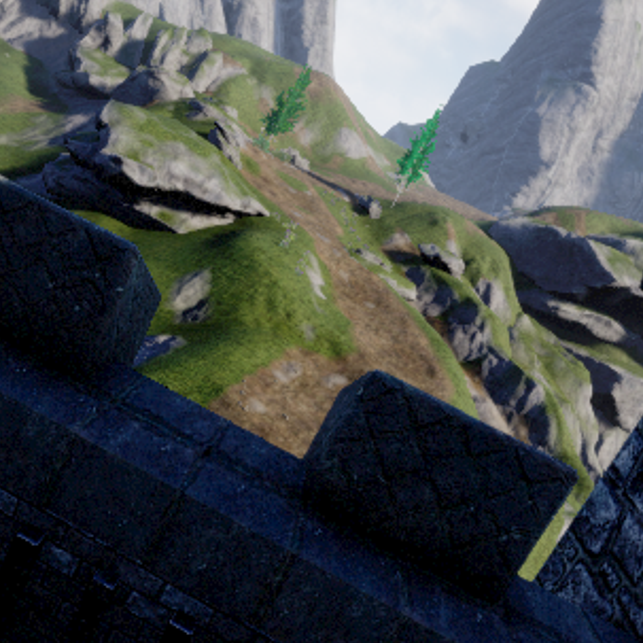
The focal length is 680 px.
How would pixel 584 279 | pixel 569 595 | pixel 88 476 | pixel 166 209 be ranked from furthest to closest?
pixel 584 279 → pixel 166 209 → pixel 569 595 → pixel 88 476

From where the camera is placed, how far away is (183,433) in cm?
443

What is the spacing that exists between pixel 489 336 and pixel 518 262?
73.9 feet

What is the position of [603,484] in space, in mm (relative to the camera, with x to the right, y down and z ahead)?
(2568, 1519, 6797)

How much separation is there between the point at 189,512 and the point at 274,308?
35.6 metres

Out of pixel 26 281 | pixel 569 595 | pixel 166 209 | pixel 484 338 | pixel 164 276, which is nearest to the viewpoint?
pixel 26 281

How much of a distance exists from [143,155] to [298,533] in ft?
143

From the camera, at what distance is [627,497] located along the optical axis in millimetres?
6329

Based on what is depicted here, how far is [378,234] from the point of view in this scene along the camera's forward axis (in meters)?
66.4

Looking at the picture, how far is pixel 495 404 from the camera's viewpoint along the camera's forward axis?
50.9 metres

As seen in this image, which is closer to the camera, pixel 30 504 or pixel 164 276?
pixel 30 504

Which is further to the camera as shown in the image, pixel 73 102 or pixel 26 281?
pixel 73 102

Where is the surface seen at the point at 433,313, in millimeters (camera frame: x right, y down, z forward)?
(8761, -747, 57430)

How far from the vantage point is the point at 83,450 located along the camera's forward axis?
12.3ft

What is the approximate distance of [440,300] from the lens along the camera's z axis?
5826cm

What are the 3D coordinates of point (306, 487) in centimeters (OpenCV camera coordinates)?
(-12, 106, 442)

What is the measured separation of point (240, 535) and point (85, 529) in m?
0.93

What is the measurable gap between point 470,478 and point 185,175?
144 feet

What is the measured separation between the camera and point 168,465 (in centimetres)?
393

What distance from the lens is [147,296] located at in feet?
16.3

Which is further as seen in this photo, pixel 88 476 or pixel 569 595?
pixel 569 595

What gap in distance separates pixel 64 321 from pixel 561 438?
48.9 metres

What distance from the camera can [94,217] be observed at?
4475 cm
